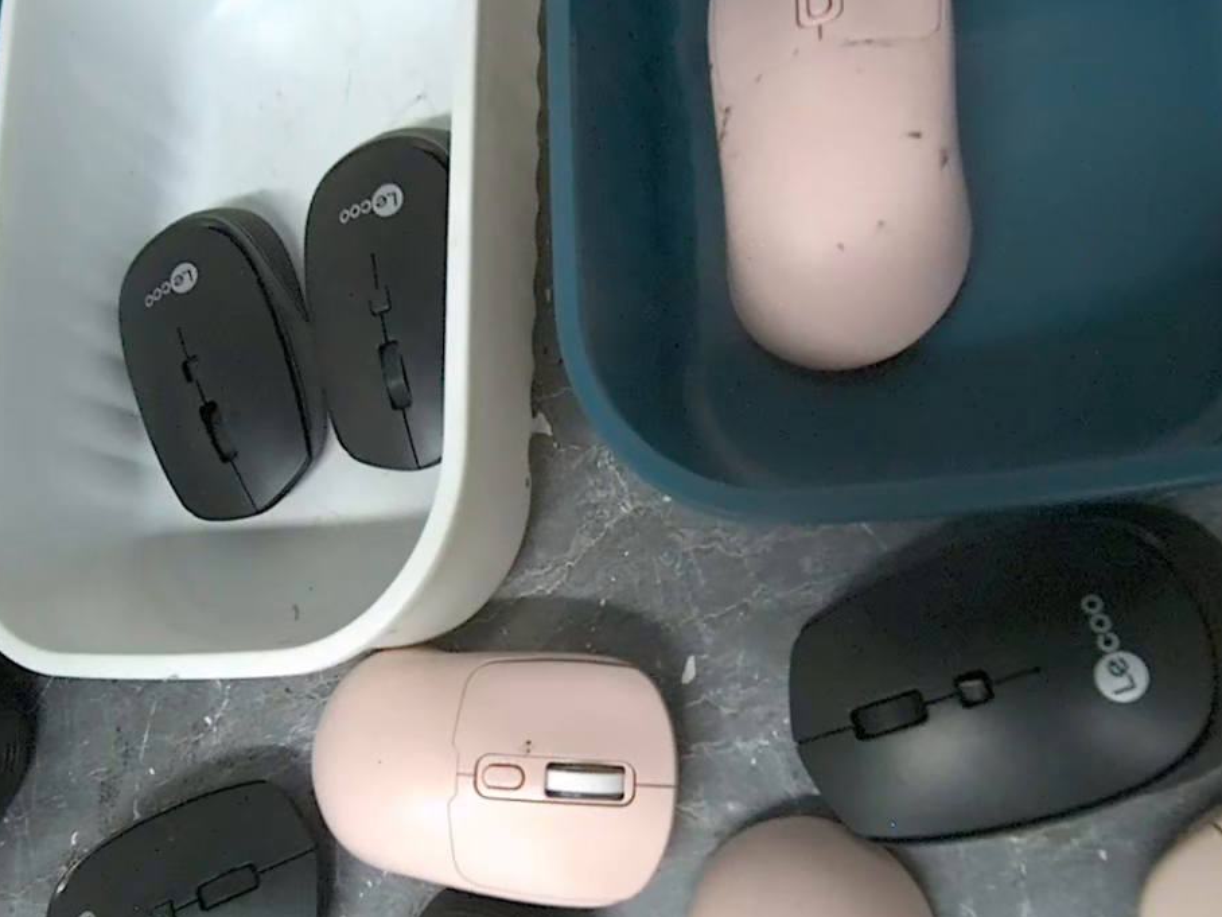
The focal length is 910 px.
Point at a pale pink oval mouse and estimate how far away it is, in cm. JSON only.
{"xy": [491, 762], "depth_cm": 22.0}
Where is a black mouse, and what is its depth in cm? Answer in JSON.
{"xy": [1047, 667], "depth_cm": 18.5}
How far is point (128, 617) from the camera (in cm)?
27.0
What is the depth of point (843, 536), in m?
0.232
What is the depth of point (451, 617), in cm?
23.8
